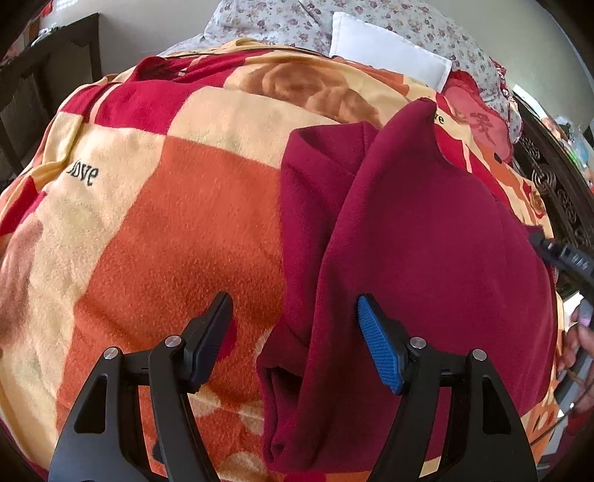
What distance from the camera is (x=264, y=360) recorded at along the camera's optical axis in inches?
4.13

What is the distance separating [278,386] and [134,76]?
39.9 centimetres

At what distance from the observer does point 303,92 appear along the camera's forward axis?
21.5cm

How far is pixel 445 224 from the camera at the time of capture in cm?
14.9

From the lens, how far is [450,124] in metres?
0.317

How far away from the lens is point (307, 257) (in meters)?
0.118

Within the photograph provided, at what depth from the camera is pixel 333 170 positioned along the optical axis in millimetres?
126

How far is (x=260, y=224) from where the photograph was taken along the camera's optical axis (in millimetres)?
146

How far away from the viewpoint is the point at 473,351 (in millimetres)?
60

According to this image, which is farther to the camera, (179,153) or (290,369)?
(179,153)

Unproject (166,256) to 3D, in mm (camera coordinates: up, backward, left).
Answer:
(-9, -126, 79)

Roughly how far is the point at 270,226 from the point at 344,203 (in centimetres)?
5.1

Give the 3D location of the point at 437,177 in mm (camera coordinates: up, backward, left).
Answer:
(55, -159, -121)

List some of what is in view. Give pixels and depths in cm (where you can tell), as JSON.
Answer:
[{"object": "dark wooden table", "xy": [62, 36]}, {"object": "patterned blanket", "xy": [156, 230], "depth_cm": 13.0}, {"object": "dark red garment", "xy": [426, 237], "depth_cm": 14.1}]

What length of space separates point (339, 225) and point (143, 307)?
0.123m

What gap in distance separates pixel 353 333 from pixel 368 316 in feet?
0.061

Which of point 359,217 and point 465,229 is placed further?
point 465,229

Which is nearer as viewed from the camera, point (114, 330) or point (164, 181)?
point (114, 330)
